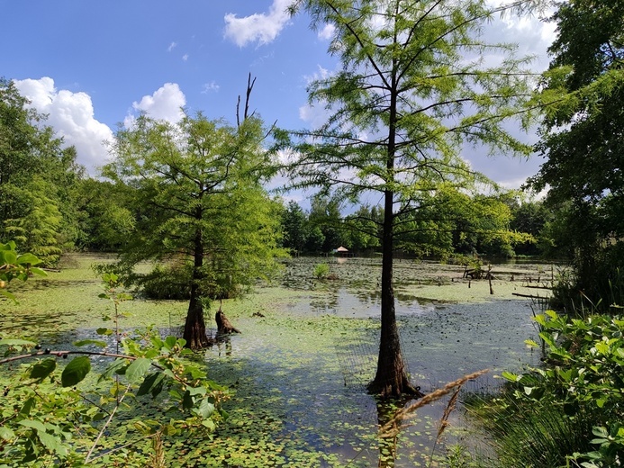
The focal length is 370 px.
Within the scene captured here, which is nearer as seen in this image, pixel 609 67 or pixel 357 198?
pixel 357 198

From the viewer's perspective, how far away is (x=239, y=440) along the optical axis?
4602mm

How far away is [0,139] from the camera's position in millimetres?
20828

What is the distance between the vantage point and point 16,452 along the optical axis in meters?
1.55

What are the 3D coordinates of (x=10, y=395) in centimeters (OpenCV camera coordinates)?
(-447, 239, 551)

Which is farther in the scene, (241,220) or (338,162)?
(241,220)

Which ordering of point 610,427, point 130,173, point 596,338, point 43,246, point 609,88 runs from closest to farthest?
point 610,427, point 596,338, point 609,88, point 130,173, point 43,246

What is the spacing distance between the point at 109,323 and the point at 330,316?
22.8 ft

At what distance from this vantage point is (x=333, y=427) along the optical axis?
16.8 ft

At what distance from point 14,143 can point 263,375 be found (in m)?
24.6

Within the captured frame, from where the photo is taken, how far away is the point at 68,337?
351 inches

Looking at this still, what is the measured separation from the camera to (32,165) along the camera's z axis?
22.8m

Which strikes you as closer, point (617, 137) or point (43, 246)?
point (617, 137)

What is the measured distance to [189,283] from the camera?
8.29m

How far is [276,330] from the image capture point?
422 inches

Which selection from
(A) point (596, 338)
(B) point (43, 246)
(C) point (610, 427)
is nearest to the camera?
(C) point (610, 427)

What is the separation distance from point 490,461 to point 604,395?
72.5 inches

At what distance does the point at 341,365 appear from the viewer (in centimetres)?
768

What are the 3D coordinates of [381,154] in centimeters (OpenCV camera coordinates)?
(105, -120, 562)

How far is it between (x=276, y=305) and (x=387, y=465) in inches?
443

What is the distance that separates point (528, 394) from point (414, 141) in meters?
4.38

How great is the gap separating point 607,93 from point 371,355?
6.44m

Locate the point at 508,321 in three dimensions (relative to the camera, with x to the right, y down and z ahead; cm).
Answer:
(676, 302, 1281)
